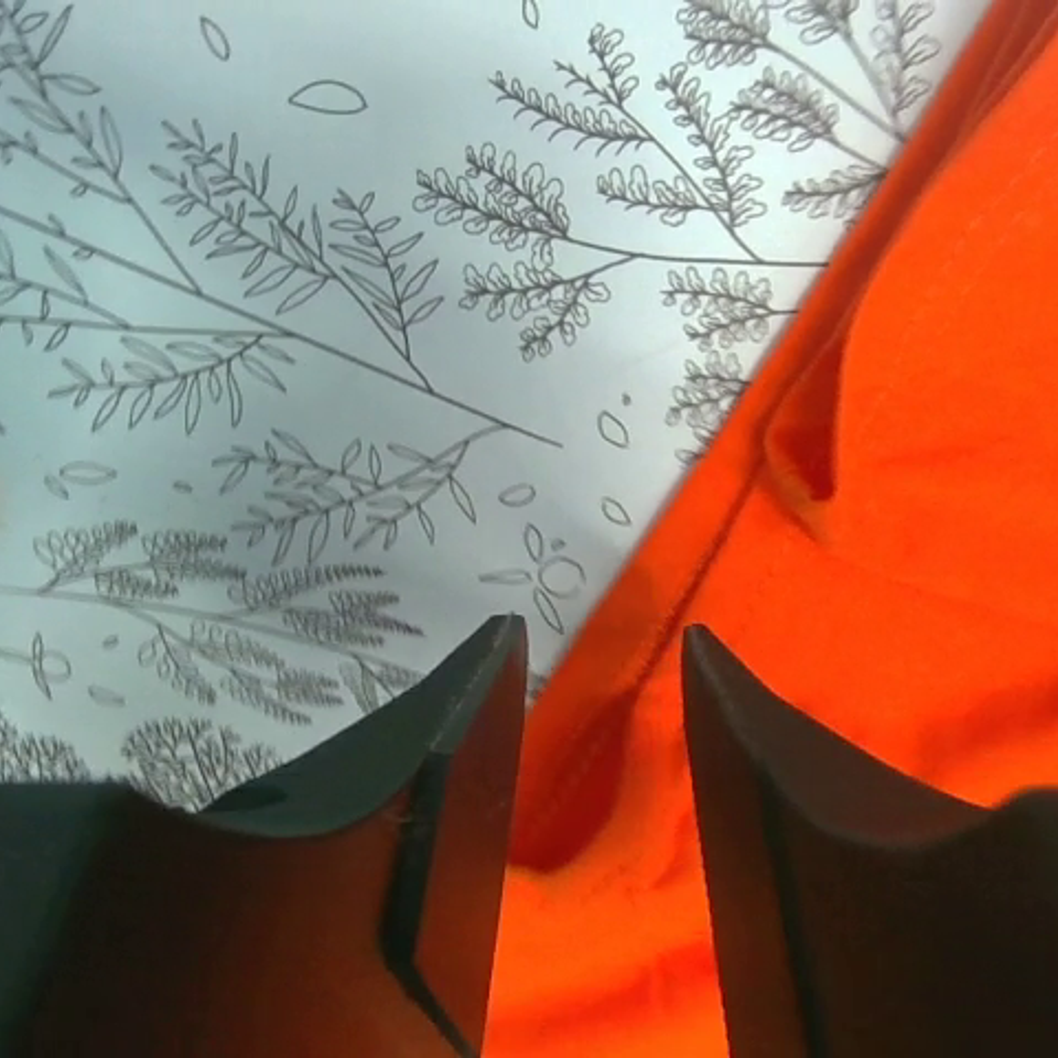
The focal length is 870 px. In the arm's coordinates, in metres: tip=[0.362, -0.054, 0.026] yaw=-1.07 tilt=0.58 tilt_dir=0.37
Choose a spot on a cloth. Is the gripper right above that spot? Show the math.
Cloth: at (1001, 519)
Going straight down, the gripper lands at: (590, 609)
Gap right in the image ≈ 0.074 m
Gap up in the image ≈ 0.019 m
Image right, in the arm's axes = (cos(yaw), sin(yaw)) = (cos(-1.07), sin(-1.07)) = (0.480, -0.877)
Image up, in the arm's axes = (-sin(yaw), cos(yaw)) = (0.877, 0.480)
Move = gap right × image right + gap up × image up = 0.074 × (0.480, -0.877) + 0.019 × (0.877, 0.480) = (0.052, -0.056) m
Goal = tip + move = (0.362, -0.054) + (0.052, -0.056) = (0.414, -0.110) m
Length of the move = √(0.052² + (-0.056)²) = 0.076 m
Lined up (within 0.02 m)? 0.076 ≥ 0.02, so no
